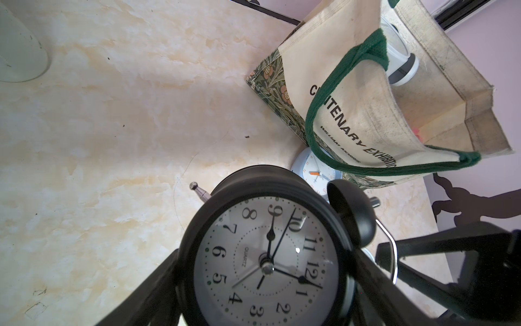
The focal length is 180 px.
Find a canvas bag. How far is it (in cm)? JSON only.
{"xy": [335, 128], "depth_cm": 24.0}
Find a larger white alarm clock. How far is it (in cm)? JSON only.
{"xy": [310, 168], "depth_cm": 34.2}
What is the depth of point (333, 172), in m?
0.370
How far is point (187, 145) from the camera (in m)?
0.282
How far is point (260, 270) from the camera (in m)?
0.076
